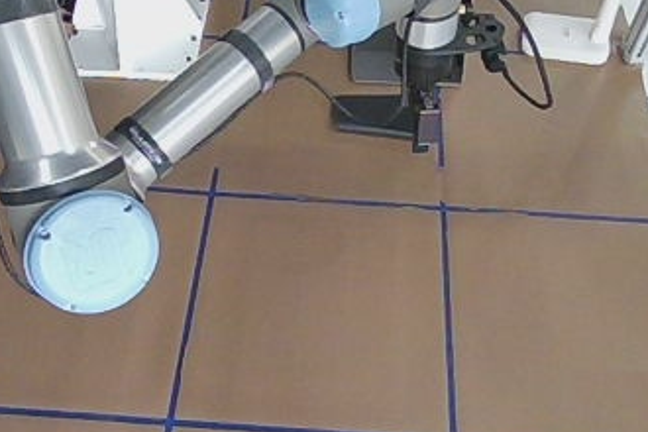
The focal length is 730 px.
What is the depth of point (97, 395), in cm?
104.9
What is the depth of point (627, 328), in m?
1.110
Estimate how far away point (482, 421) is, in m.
1.024
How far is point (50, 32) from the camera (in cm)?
61.4
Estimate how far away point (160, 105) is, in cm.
81.6
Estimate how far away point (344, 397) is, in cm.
104.5
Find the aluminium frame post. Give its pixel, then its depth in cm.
(635, 48), 141.2 cm
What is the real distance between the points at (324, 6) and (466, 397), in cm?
59.9
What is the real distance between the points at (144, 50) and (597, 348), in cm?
98.5
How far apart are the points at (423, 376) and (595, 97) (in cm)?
68.8
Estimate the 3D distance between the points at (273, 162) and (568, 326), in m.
0.564
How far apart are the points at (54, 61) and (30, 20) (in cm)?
3.8
